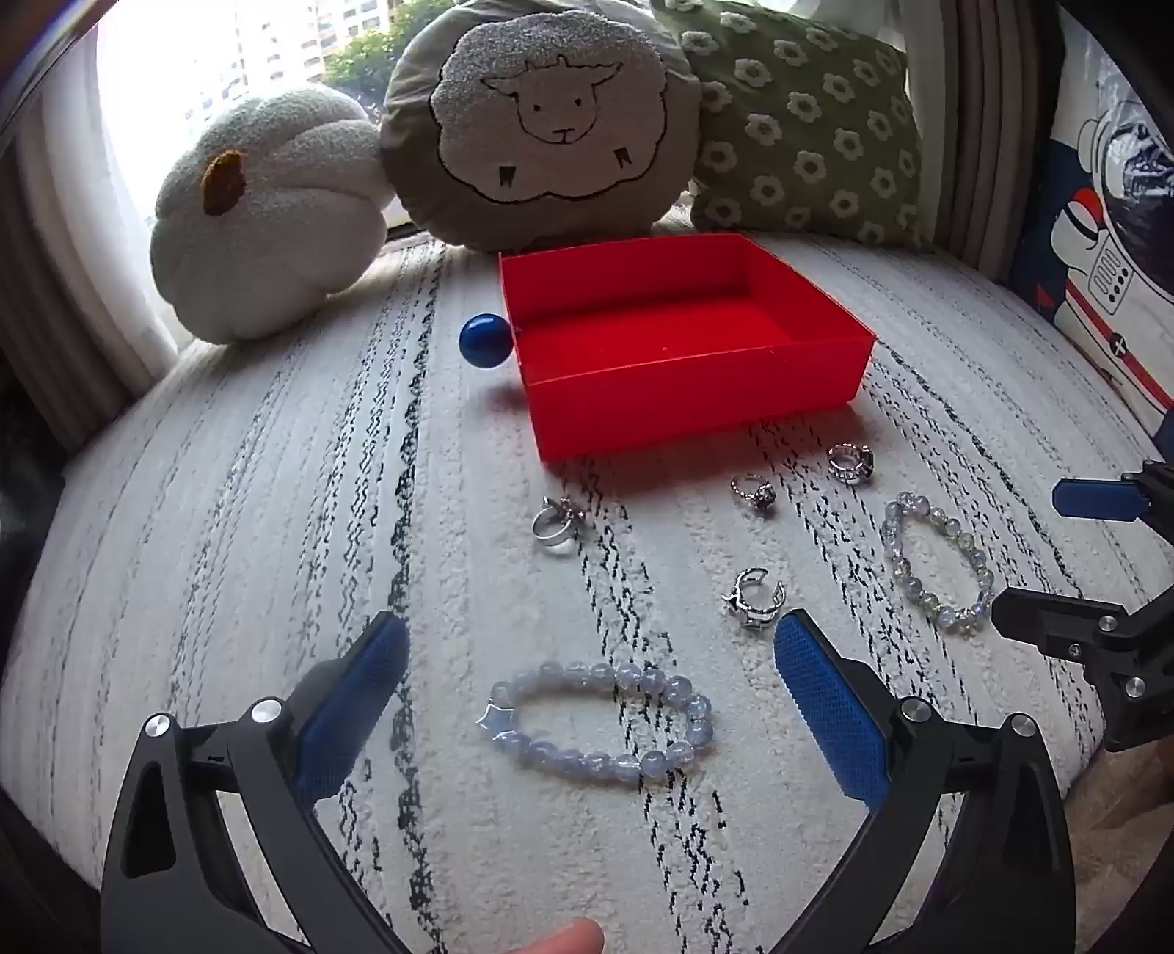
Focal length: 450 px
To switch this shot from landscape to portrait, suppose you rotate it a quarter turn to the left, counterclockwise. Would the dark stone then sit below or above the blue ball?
Above
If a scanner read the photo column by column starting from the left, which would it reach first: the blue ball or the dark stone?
The blue ball
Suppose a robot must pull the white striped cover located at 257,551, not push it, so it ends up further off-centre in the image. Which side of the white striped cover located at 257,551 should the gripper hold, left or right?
Left
